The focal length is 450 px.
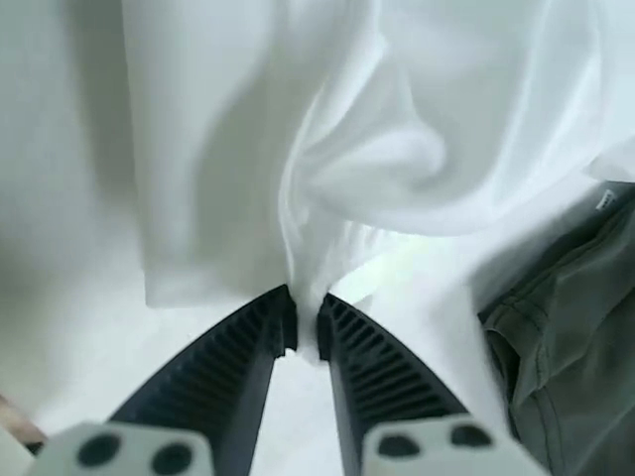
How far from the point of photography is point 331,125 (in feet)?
0.439

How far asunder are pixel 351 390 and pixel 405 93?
0.298 feet

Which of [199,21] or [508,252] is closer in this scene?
[199,21]

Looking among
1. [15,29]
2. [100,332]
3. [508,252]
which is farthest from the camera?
[508,252]

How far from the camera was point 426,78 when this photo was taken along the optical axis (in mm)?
140

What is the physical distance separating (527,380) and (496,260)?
1.90 inches

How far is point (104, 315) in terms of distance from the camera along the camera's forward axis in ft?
0.428

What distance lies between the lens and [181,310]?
139mm

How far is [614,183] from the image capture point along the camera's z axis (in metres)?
0.202

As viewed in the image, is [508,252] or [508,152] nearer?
[508,152]

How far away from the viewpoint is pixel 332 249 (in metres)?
0.138

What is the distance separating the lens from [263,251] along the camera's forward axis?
140 mm

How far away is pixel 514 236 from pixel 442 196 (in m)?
0.065

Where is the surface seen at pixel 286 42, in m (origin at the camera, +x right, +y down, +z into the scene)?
(-0.012, -0.057, 0.130)

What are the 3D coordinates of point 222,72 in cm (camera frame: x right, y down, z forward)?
(-2.9, -4.6, 12.5)

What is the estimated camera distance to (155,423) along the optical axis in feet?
0.266

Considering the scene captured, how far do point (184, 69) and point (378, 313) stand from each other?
0.346 feet

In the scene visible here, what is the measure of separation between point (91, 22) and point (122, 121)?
2.5cm

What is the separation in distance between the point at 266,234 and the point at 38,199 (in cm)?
6.1

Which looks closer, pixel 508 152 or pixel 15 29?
pixel 15 29

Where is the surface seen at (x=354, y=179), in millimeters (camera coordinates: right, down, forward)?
(9, -18, 136)

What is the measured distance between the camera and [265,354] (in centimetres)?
10.8

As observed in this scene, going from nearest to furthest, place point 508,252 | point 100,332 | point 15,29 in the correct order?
point 15,29
point 100,332
point 508,252
